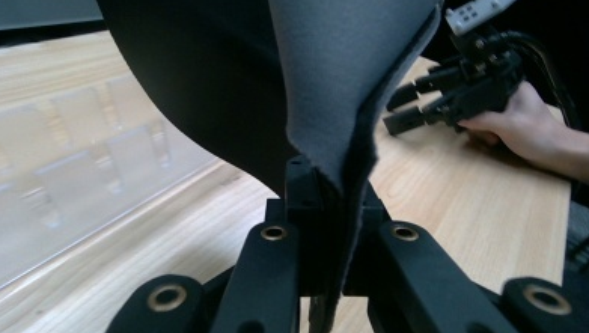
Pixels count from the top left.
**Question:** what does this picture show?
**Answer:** it shows a close-up of black gripper jaws holding folded dark fabric over a wooden table, with someone's hand on a similar device nearby.

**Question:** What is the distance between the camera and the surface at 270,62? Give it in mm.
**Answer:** 96

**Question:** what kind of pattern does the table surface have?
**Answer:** it has a light wood grain pattern with streaky lines.

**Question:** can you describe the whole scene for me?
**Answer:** a black gripper is pinching a piece of dark grey fabric above a light wooden table. a clear plastic item with molded shapes lies on the left, and on the right a person's hand is holding another black gripper-like device.

